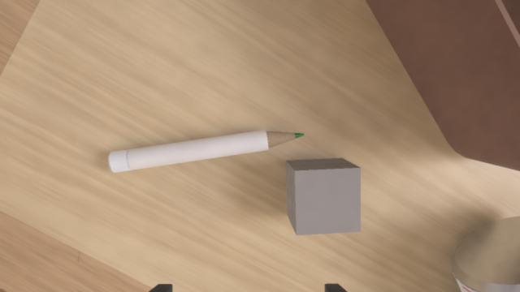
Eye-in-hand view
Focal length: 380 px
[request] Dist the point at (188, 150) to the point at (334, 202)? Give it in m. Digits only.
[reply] 0.089
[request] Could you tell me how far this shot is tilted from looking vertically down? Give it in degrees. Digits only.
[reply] 8
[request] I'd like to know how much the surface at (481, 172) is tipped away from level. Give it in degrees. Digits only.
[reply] 0
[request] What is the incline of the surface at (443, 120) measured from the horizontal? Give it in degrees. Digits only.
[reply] 90
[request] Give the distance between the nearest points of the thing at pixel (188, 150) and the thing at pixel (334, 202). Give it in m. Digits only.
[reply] 0.011
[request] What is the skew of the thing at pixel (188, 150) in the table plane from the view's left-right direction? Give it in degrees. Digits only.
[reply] 8
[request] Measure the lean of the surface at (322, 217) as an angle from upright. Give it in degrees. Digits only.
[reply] 90
